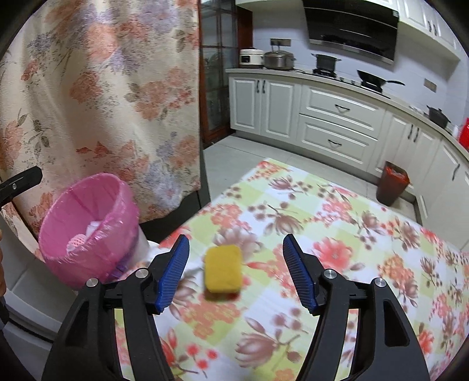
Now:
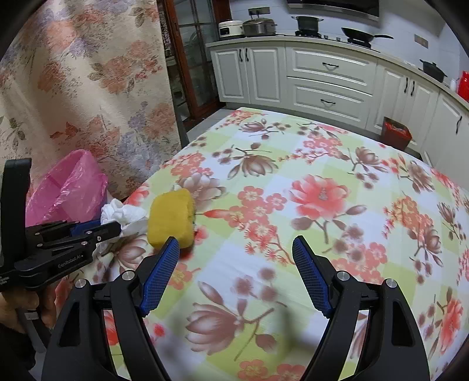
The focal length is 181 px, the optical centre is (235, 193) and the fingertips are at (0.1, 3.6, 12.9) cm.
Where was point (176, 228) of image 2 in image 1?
[233, 281]
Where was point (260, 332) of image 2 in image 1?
[290, 350]
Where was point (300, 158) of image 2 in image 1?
[320, 221]
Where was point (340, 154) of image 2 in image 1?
[350, 218]
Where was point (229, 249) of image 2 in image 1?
[268, 294]
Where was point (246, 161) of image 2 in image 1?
[278, 220]
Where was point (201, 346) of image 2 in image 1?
[247, 363]
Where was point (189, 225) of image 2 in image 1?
[242, 277]
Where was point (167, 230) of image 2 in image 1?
[225, 281]
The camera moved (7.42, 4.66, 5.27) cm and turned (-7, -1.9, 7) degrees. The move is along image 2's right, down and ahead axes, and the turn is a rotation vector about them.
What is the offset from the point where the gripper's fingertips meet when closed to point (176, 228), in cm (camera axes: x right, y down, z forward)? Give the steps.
Match in image 1: (233, 281)
Lens distortion: small
Corrected for the turn = (233, 281) rotated by (7, 1.9, -7) degrees = (248, 254)
Disparity in x = 248 - 176 = 72 px
Pixels from centre = 248 - 235 = 13 px
Depth = (focal length · move right - pixels from centre · move ahead) / disparity = (181 · 7.42 - 13 · 5.27) / 72 = (1343.02 - 68.51) / 72 = 1274.51 / 72 = 17.7 cm
Right of the camera ≈ -6.1 cm
Down from the camera ≈ 3.6 cm
Offset = (right, down, depth) - fingertips = (-6.1, 3.6, 17.7) - (0.1, 3.6, 12.9) = (-6.2, 0.0, 4.8) cm
Is that point where the fingertips would close? no
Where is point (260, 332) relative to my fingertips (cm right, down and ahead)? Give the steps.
Match in image 1: (290, 350)
Lens distortion: too large to triangulate
Depth ≈ 12.0 cm
Right of the camera ≈ 2.1 cm
Down from the camera ≈ 11.9 cm
Offset = (right, down, depth) - fingertips = (2.1, 11.9, 12.0) - (0.1, 3.6, 12.9) = (2.0, 8.3, -0.9) cm
Is that point where the fingertips would close? no
